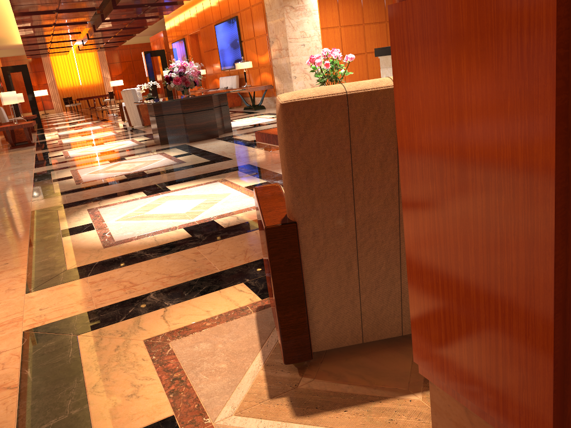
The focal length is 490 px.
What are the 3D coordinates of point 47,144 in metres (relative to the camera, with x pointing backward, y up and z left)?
(-11.30, 1.14, 5.45)

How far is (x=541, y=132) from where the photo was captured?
0.69m

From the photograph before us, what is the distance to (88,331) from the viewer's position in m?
2.23

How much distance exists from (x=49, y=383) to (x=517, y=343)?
1720 millimetres

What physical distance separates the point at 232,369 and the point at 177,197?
2921 mm

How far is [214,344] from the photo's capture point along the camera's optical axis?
6.52 ft

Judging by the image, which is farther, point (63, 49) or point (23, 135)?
point (63, 49)

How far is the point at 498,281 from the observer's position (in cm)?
82

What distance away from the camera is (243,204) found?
4.00 meters

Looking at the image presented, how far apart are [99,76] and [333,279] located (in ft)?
113

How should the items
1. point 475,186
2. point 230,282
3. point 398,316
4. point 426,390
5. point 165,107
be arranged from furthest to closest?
point 165,107
point 230,282
point 398,316
point 426,390
point 475,186

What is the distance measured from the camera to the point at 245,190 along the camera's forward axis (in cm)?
445

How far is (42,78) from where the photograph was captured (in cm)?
3144

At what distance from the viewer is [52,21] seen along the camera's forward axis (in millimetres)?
15343

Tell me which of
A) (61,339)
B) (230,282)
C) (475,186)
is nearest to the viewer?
(475,186)

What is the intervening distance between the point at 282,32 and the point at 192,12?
7.17 metres

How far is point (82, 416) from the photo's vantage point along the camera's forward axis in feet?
5.42

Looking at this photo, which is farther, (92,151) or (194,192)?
(92,151)

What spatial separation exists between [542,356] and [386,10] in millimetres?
14890

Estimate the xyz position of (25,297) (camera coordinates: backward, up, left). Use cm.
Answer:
(-271, -57, 142)

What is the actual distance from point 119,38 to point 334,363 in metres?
24.4

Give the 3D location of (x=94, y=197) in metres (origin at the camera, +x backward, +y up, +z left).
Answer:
(-5.04, -0.03, 1.95)

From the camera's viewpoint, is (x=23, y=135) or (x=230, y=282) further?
(x=23, y=135)
